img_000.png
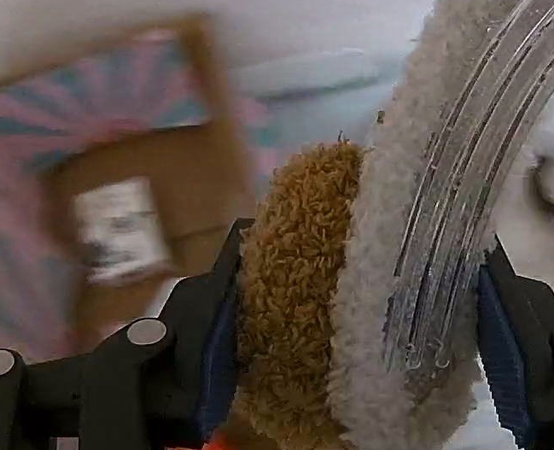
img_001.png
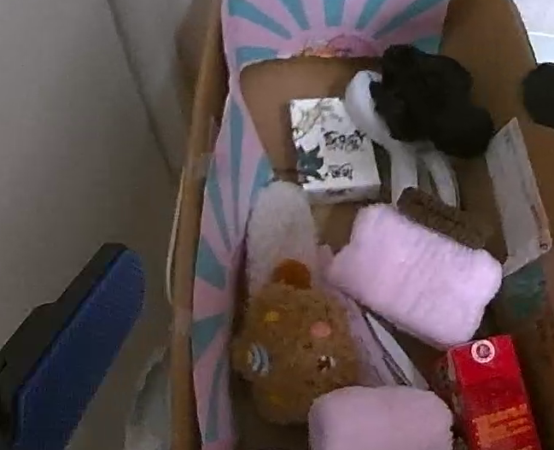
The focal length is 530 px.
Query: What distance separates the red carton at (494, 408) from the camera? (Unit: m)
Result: 0.253 m
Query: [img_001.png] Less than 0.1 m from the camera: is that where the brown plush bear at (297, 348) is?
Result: nope
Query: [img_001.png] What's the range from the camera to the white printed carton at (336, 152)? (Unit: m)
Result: 0.361 m
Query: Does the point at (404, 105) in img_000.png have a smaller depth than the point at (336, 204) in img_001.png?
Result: yep
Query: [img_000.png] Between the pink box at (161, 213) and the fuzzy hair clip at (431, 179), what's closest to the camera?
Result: the fuzzy hair clip
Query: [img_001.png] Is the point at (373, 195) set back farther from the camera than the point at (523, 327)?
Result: yep
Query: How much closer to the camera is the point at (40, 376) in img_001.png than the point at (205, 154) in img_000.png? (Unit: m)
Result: 0.333 m
